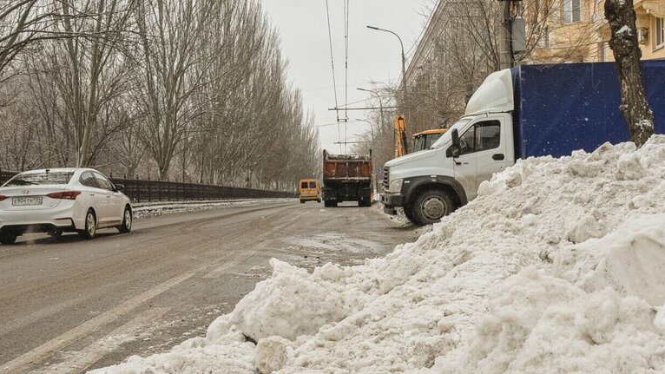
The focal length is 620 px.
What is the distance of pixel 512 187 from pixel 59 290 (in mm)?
5093

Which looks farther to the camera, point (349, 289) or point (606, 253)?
point (349, 289)

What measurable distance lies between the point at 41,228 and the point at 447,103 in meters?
18.6

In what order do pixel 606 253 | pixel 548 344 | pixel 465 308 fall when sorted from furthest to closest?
pixel 465 308 → pixel 606 253 → pixel 548 344

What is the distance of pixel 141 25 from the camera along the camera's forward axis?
25.2m

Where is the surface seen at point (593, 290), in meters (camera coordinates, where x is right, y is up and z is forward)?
(1.28, -0.51, 2.91)

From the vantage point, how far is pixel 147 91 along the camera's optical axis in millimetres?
36099

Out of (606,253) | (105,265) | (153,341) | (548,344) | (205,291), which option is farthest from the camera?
(105,265)

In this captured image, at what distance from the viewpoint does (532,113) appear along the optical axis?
12806 millimetres

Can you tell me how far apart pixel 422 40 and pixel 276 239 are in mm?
18644

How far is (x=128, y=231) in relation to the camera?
52.3 ft

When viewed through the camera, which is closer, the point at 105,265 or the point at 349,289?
the point at 349,289

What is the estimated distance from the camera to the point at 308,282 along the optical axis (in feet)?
13.2

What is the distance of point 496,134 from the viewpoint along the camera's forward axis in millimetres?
13093

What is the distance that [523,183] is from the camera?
6.78 meters

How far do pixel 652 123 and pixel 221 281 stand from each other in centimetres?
761

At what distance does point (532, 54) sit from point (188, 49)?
20.8m

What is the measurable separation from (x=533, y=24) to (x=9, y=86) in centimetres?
3595

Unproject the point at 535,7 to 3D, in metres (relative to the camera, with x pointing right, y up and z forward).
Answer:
(6.30, 5.58, 18.91)

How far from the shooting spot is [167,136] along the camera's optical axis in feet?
121

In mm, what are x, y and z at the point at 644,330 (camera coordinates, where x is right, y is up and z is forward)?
(1045, -480, 1966)

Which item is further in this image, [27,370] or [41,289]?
[41,289]

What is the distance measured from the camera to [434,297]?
397 cm
